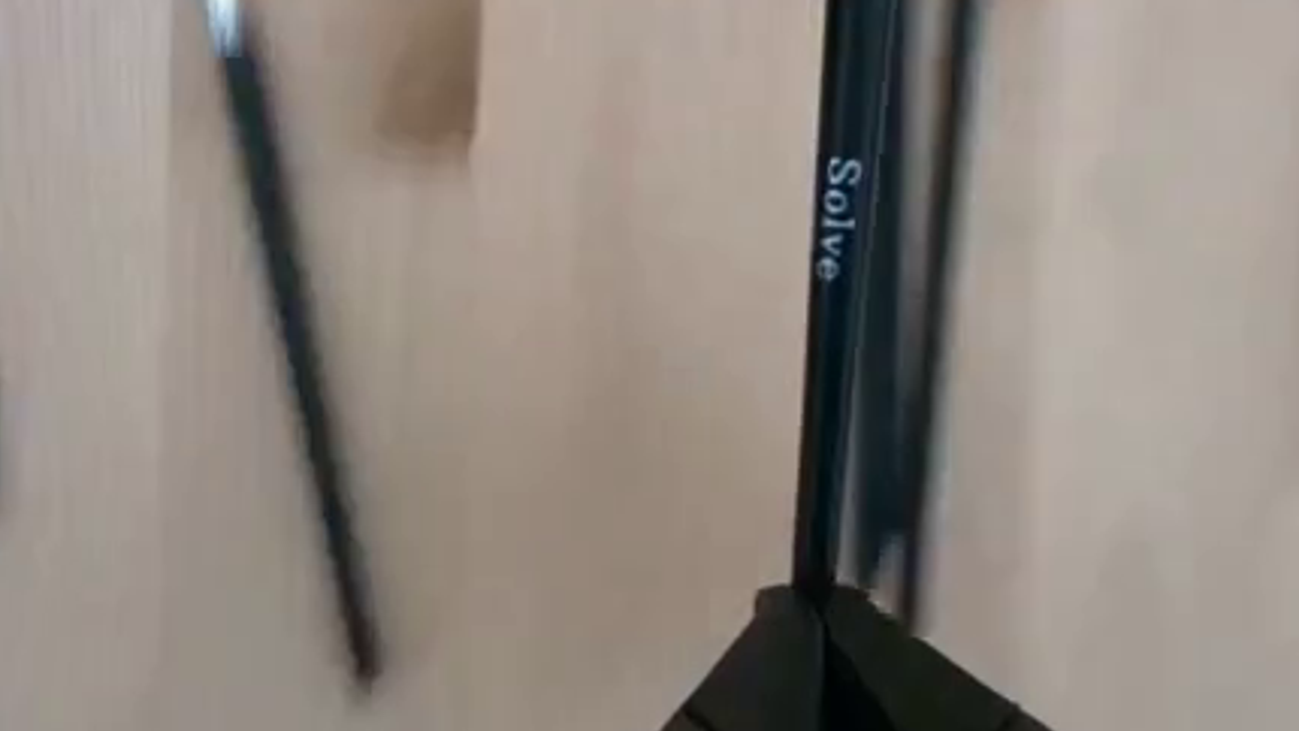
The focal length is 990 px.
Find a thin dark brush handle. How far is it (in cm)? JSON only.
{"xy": [243, 74], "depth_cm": 15.4}
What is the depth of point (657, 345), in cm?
16.8
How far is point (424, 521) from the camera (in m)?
0.164
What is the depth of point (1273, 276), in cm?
18.6
